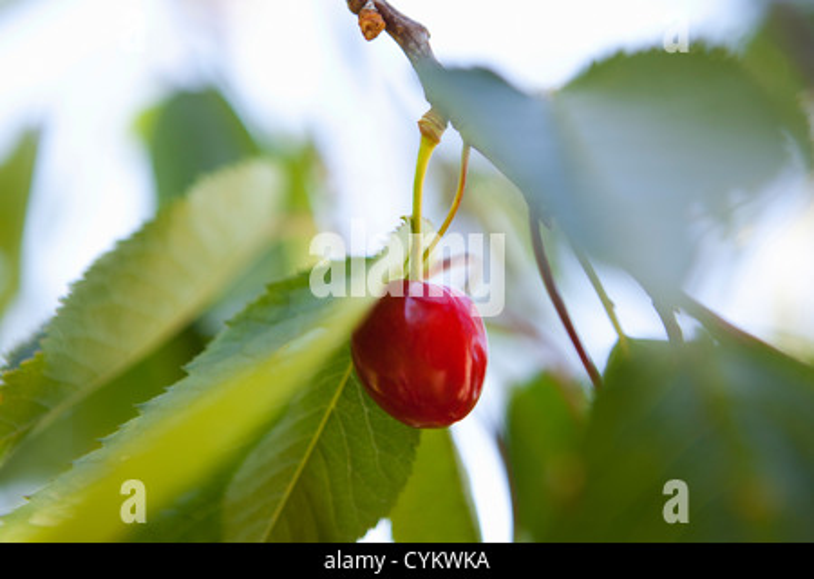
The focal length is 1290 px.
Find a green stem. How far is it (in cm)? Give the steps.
Position in the image: (416, 207)
Edges: (415, 279), (424, 136)
Size in pixels = √((424 - 415)² + (279 - 136)²) = 143 px
Real size ≈ 2.0 cm
Depth = focal length · real size / size in pixels = 1290 · 2.0 / 143 = 18.0 cm
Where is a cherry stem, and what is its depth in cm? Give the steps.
Position in the image: (561, 303)
Edges: (530, 210), (597, 389)
Size in pixels = √((597 - 530)² + (389 - 210)²) = 191 px
Real size ≈ 2.6 cm
Depth = focal length · real size / size in pixels = 1290 · 2.6 / 191 = 17.6 cm
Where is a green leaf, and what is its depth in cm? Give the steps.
Position in the image: (321, 465)
Edges: (227, 540), (382, 411)
Size in pixels = √((382 - 227)² + (540 - 411)²) = 202 px
Real size ≈ 2.9 cm
Depth = focal length · real size / size in pixels = 1290 · 2.9 / 202 = 18.5 cm
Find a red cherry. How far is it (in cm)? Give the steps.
Position in the image: (422, 353)
Edges: (404, 281), (438, 426)
Size in pixels = √((438 - 404)² + (426 - 281)²) = 149 px
Real size ≈ 2.2 cm
Depth = focal length · real size / size in pixels = 1290 · 2.2 / 149 = 19.0 cm
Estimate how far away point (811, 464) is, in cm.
13.8
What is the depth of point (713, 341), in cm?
15.5
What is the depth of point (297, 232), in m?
0.279
